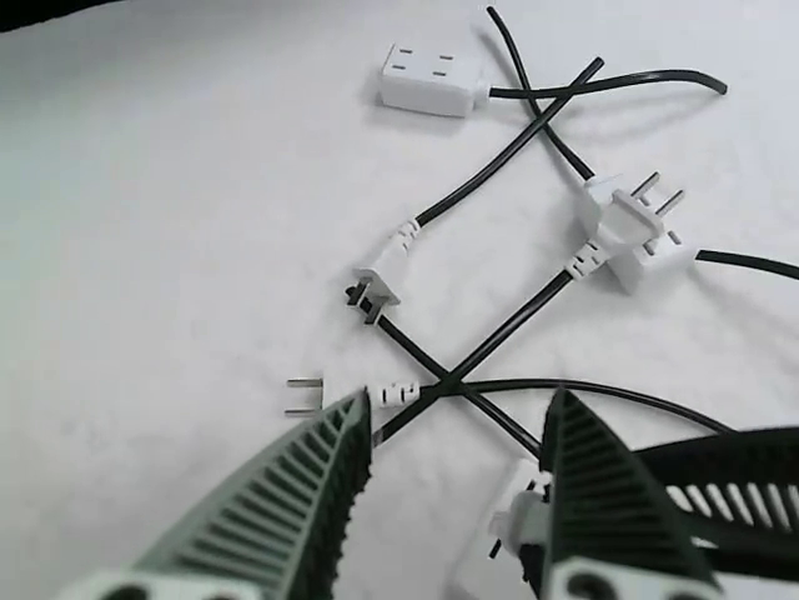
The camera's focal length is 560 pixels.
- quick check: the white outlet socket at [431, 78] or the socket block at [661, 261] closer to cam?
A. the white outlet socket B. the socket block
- B
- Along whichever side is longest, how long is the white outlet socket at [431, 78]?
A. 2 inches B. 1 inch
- A
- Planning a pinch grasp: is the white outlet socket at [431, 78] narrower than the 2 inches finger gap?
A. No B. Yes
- B
